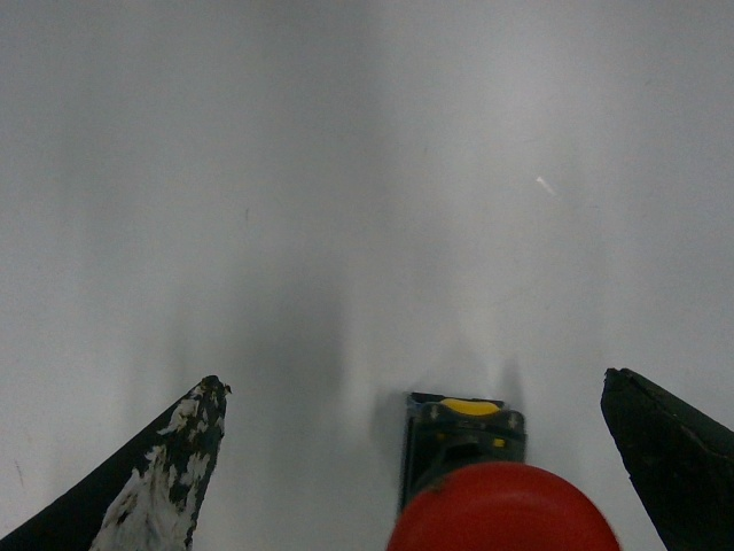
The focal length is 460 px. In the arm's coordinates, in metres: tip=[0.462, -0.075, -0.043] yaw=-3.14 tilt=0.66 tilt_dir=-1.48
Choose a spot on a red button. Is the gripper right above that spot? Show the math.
Red button: at (502, 513)
Going straight down, the gripper lands at: (414, 375)
Offset right in the image ≈ 0.012 m
Offset up in the image ≈ -0.014 m
Image right, in the arm's axes = (cos(yaw), sin(yaw)) = (cos(-3.14), sin(-3.14)) = (-1.000, -0.002)
Image up, in the arm's axes = (-sin(yaw), cos(yaw)) = (0.002, -1.000)
Move = offset right × image right + offset up × image up = 0.012 × (-1.000, -0.002) + (-0.014) × (0.002, -1.000) = (-0.012, 0.014) m
Target = tip + move = (0.462, -0.075) + (-0.012, 0.014) = (0.450, -0.061) m
Length of the move = √((-0.012)² + 0.014²) = 0.018 m
Lined up (within 0.02 m)? 0.018 < 0.02, so yes
